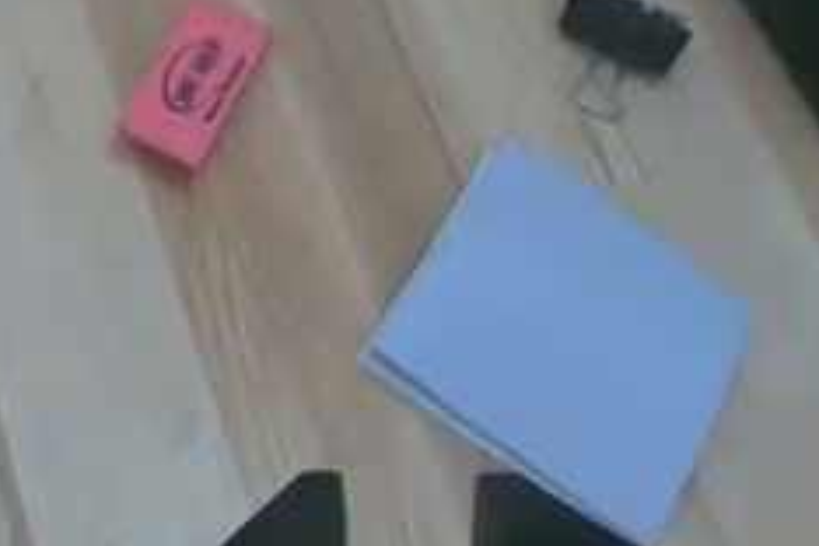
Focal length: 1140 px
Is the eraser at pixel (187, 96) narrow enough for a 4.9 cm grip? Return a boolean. true
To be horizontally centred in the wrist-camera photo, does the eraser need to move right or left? right
